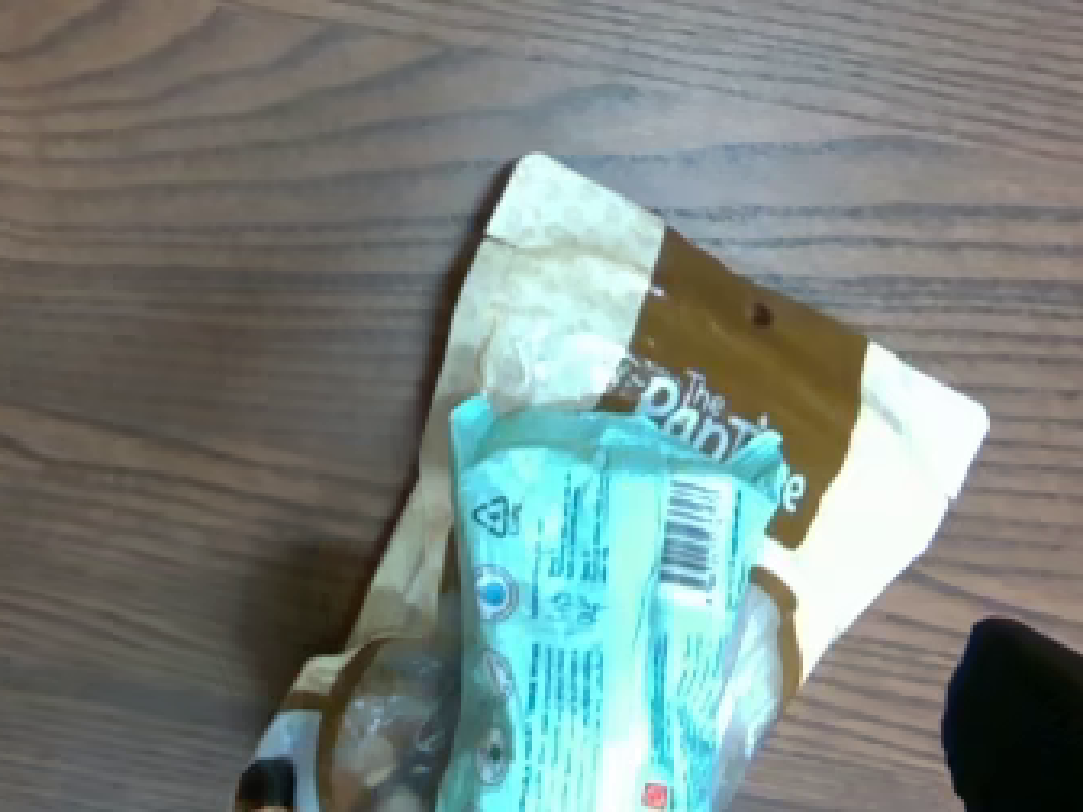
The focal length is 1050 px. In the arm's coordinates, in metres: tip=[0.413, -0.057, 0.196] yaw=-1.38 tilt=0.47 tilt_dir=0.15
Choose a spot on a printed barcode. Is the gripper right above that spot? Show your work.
Printed barcode: at (697, 501)
Where the gripper would land: (407, 429)
Error right in the image ~ 0.068 m
Error up in the image ~ -0.010 m
Image right, in the arm's axes = (cos(yaw), sin(yaw)) = (cos(-1.38), sin(-1.38)) = (0.190, -0.982)
Image up, in the arm's axes = (-sin(yaw), cos(yaw)) = (0.982, 0.190)
Move = error right * image right + error up * image up = 0.068 * (0.190, -0.982) + (-0.010) * (0.982, 0.190) = (0.003, -0.069) m
Goal = tip + move = (0.413, -0.057) + (0.003, -0.069) = (0.416, -0.126) m
Distance to move = sqrt(0.003**2 + (-0.069)**2) = 0.069 m
Lined up (within 0.02 m)? 0.069 >= 0.02, so no
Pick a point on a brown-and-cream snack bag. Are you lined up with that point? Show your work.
Brown-and-cream snack bag: at (604, 323)
Where the gripper would land: (407, 429)
Error right in the image ~ 0.049 m
Error up in the image ~ 0.031 m
Image right, in the arm's axes = (cos(yaw), sin(yaw)) = (cos(-1.38), sin(-1.38)) = (0.190, -0.982)
Image up, in the arm's axes = (-sin(yaw), cos(yaw)) = (0.982, 0.190)
Move = error right * image right + error up * image up = 0.049 * (0.190, -0.982) + 0.031 * (0.982, 0.190) = (0.040, -0.042) m
Goal = tip + move = (0.413, -0.057) + (0.040, -0.042) = (0.453, -0.099) m
Distance to move = sqrt(0.040**2 + (-0.042)**2) = 0.058 m
Lined up (within 0.02 m)? 0.058 >= 0.02, so no
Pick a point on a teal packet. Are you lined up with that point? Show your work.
Teal packet: at (610, 523)
Where the gripper would land: (407, 429)
Error right in the image ~ 0.047 m
Error up in the image ~ -0.015 m
Image right, in the arm's axes = (cos(yaw), sin(yaw)) = (cos(-1.38), sin(-1.38)) = (0.190, -0.982)
Image up, in the arm's axes = (-sin(yaw), cos(yaw)) = (0.982, 0.190)
Move = error right * image right + error up * image up = 0.047 * (0.190, -0.982) + (-0.015) * (0.982, 0.190) = (-0.006, -0.049) m
Goal = tip + move = (0.413, -0.057) + (-0.006, -0.049) = (0.407, -0.106) m
Distance to move = sqrt((-0.006)**2 + (-0.049)**2) = 0.049 m
Lined up (within 0.02 m)? 0.049 >= 0.02, so no
